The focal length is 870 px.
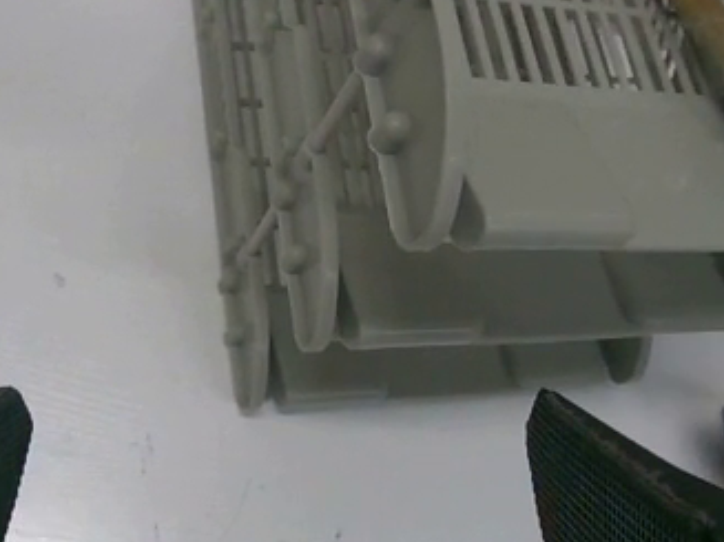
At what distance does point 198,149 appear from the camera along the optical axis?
0.507m

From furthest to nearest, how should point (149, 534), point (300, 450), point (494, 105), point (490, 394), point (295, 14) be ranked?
point (490, 394) → point (300, 450) → point (149, 534) → point (295, 14) → point (494, 105)

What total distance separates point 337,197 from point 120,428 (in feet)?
0.533

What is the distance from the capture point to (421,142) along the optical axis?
0.269m

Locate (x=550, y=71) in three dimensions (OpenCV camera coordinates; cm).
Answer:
(6.9, -7.3, 32.9)

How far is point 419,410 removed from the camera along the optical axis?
492 millimetres

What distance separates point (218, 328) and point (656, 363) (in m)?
0.284

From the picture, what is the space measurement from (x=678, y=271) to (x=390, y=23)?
22.1 cm

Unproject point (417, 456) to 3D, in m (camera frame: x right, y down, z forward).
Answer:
(0.030, 0.103, 0.480)

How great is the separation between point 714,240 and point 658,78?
0.076m

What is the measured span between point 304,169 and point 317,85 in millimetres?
34

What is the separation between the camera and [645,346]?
20.39 inches

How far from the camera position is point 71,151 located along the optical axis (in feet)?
1.567

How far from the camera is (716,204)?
1.038 ft

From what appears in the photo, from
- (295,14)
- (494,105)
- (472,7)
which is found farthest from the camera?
(295,14)

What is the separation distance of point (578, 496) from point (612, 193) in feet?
0.630

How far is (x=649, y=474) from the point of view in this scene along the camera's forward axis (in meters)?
0.104

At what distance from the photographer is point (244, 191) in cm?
45.3

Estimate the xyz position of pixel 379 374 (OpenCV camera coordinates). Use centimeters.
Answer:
(0.9, 5.7, 47.5)

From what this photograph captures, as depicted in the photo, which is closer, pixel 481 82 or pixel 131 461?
pixel 481 82

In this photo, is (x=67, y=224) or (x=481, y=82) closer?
(x=481, y=82)

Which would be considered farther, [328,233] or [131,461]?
[131,461]

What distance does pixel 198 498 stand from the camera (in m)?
0.428
